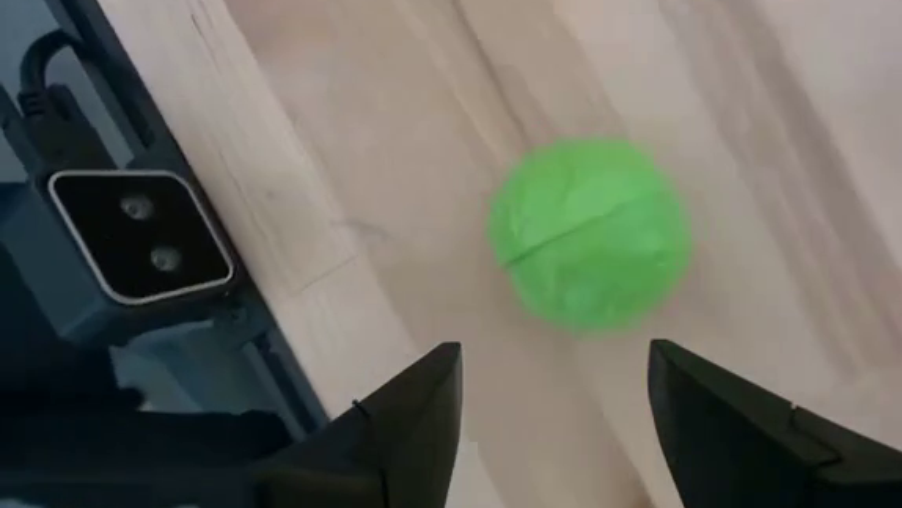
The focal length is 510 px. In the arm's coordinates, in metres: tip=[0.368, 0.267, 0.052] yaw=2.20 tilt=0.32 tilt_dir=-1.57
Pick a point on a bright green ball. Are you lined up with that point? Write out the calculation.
Bright green ball: pixel (588, 222)
Going straight down, the gripper lands at: (566, 337)
Offset right in the picture ≈ 0.005 m
Offset up in the picture ≈ 0.029 m
Picture right, in the arm's axes = (cos(yaw), sin(yaw)) = (cos(2.20), sin(2.20)) = (-0.589, 0.808)
Picture up, in the arm's axes = (-sin(yaw), cos(yaw)) = (-0.808, -0.589)
Move = offset right × picture right + offset up × picture up = 0.005 × (-0.589, 0.808) + 0.029 × (-0.808, -0.589) = (-0.026, -0.013) m
Target = tip + move = (0.368, 0.267) + (-0.026, -0.013) = (0.342, 0.254) m
Length of the move = √((-0.026)² + (-0.013)²) = 0.029 m
Lined up (within 0.02 m)? 0.029 ≥ 0.02, so no
